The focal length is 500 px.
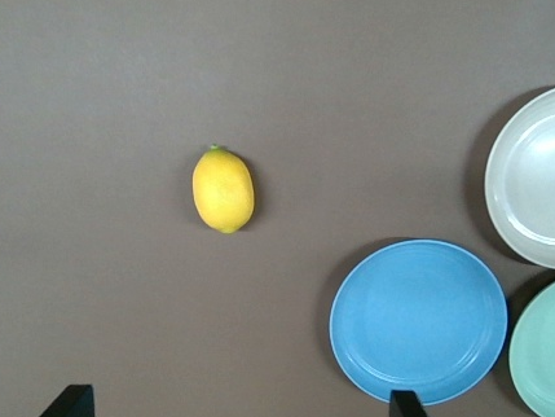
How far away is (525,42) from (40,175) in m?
0.551

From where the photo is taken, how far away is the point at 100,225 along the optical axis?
1.897ft

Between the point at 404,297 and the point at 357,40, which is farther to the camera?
the point at 404,297

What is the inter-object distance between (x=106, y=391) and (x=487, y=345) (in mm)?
458

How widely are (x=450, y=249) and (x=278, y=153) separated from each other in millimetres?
216

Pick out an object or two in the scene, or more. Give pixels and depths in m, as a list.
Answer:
- lemon [224, 191]: 0.506 m

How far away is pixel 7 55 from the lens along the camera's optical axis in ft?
1.806

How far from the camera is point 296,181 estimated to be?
22.16 inches

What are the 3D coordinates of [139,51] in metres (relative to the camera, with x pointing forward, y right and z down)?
(0.546, -0.150, -0.170)

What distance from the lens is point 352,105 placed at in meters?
0.548

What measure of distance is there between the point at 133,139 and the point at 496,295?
43.8 cm

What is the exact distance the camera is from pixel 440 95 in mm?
543

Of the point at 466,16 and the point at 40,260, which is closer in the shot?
the point at 466,16

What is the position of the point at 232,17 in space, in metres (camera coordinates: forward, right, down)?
(0.537, -0.048, -0.202)

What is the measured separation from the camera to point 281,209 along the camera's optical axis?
1.865 feet

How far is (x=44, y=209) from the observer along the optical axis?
1.892ft

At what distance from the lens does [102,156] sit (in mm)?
565
